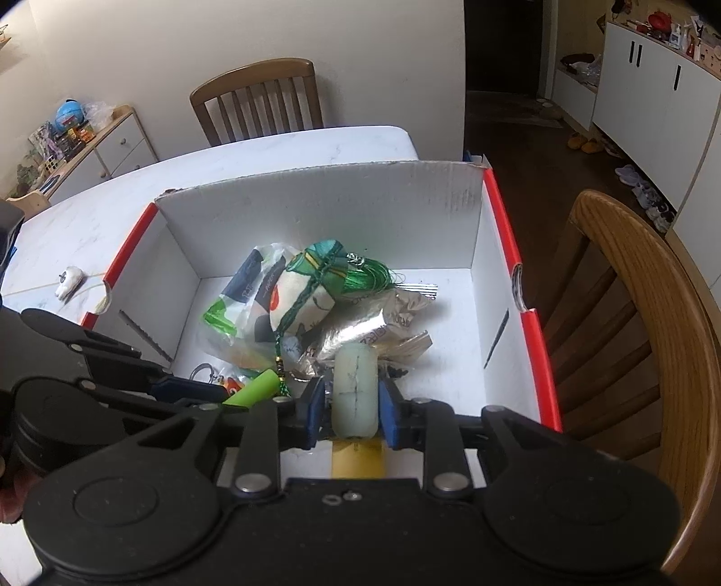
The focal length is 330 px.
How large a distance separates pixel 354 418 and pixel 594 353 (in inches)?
16.52

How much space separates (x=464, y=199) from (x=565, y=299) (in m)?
1.101

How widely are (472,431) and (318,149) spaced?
471 mm

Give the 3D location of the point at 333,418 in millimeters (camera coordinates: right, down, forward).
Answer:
(-8, 46, 136)

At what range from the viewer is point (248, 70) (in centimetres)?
88.3

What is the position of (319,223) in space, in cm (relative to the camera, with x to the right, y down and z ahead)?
(-2.7, -6.8, 26.7)

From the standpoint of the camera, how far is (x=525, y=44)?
1.808 metres

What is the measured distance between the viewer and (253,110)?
1.023 metres

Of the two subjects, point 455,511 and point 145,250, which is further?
point 145,250

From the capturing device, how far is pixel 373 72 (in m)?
0.962

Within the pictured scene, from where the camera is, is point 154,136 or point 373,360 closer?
point 373,360

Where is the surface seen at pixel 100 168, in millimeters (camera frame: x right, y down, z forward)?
(-890, -490, 856)

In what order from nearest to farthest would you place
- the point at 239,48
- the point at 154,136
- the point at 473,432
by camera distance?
the point at 473,432
the point at 239,48
the point at 154,136

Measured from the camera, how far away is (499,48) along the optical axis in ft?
6.156

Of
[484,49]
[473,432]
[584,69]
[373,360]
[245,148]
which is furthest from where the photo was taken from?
[484,49]

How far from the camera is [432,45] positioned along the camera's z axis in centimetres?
86.5

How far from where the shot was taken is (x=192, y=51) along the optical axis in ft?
2.739

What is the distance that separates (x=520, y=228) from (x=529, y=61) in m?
1.904

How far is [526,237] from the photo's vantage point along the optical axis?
1314 millimetres

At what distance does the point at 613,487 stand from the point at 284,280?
0.197 metres

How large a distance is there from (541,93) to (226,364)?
3.104 meters

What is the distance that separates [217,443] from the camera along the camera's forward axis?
0.078 metres

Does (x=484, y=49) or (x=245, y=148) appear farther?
(x=484, y=49)
